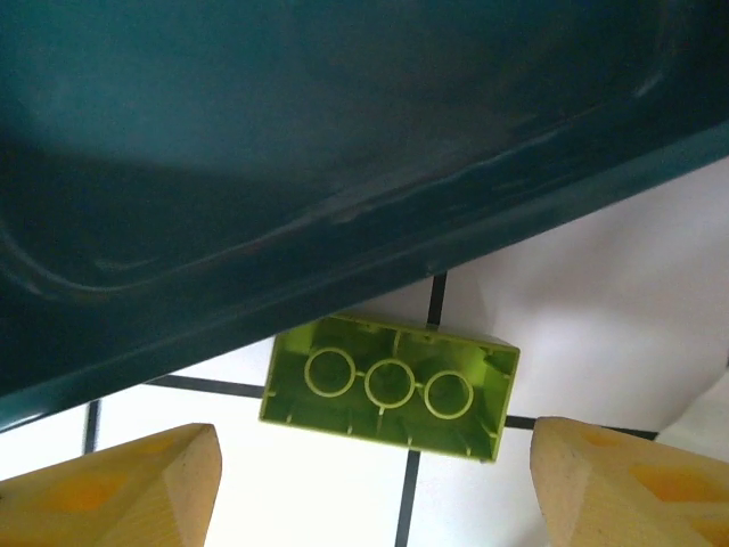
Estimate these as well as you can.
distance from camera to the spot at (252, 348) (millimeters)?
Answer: About 136 mm from the camera.
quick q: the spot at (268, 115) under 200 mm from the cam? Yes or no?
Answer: Yes
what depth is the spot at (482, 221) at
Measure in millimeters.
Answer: Close to 78 mm.
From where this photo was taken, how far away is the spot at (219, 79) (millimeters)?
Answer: Its depth is about 129 mm.
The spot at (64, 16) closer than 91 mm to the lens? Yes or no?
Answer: No
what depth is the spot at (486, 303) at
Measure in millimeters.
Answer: 139 mm.
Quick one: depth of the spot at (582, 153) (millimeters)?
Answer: 130 mm or so.
